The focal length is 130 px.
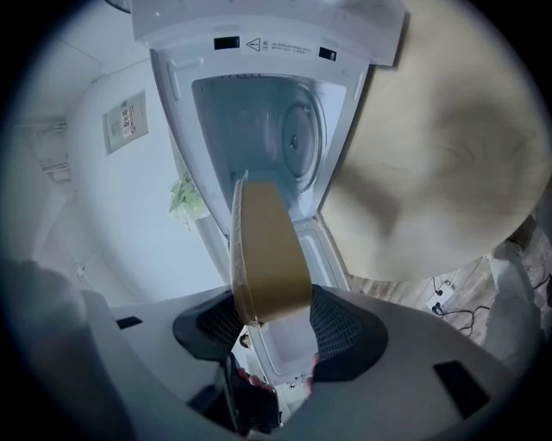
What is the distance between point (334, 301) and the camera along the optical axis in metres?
0.061

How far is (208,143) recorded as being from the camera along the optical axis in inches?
5.08

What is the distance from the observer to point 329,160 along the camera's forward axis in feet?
0.688

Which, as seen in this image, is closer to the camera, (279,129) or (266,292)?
(266,292)

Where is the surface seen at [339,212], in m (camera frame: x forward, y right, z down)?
(0.281, 0.140, -0.021)

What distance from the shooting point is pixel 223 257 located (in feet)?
5.011

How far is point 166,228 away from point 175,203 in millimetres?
1300

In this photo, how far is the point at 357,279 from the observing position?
0.262 meters

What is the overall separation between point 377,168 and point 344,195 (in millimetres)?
94

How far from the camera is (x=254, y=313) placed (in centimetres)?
6.9

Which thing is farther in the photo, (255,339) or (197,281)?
(197,281)

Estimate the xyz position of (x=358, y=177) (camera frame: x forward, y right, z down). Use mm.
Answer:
(203, 142, -80)

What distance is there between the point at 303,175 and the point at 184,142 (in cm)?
24.9

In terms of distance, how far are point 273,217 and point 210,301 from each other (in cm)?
7.6

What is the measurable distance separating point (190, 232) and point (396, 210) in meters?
1.498

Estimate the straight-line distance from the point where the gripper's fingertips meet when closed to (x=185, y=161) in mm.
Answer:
168

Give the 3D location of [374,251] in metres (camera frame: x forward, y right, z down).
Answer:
(0.201, 0.175, 0.054)

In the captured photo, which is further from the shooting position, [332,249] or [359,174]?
[332,249]

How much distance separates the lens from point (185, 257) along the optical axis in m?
1.272

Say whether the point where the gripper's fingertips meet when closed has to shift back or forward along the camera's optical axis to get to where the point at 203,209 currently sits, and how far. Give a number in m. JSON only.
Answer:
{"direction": "forward", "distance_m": 0.109}

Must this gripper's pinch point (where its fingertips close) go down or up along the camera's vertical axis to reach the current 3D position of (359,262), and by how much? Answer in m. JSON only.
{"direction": "down", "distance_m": 0.034}

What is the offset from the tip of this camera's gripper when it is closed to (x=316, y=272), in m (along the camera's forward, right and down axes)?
(0.182, 0.098, 0.068)

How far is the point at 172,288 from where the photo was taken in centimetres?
137.5

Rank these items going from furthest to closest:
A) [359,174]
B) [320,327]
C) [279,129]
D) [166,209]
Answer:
1. [166,209]
2. [279,129]
3. [359,174]
4. [320,327]

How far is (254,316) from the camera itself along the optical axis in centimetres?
6.9

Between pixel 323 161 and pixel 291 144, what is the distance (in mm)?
143

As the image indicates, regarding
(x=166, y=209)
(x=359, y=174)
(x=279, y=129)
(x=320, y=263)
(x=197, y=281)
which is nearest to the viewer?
(x=359, y=174)
